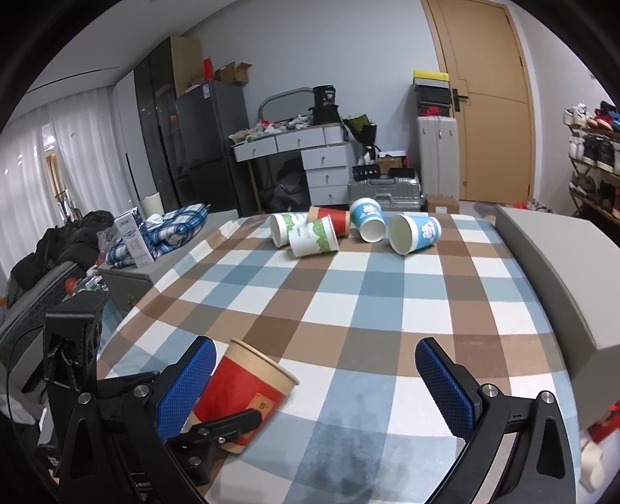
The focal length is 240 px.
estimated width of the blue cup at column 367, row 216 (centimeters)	5.7
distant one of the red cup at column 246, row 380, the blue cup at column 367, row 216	blue cup
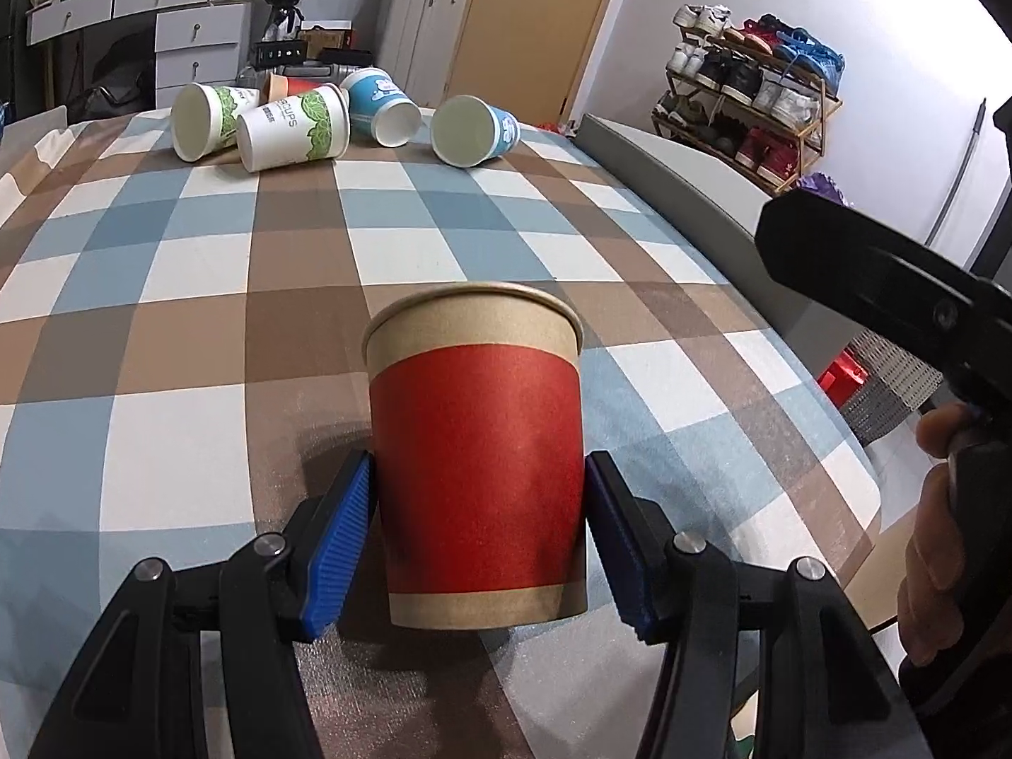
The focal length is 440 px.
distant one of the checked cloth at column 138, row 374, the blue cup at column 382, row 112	blue cup
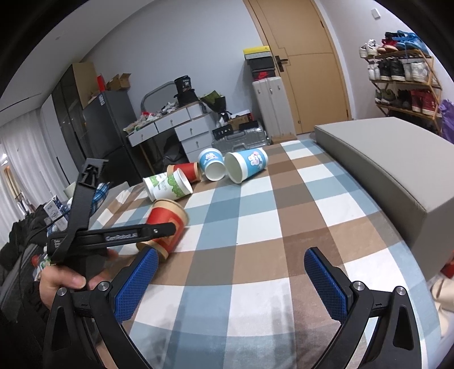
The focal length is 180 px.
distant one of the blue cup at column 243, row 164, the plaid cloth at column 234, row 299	blue cup
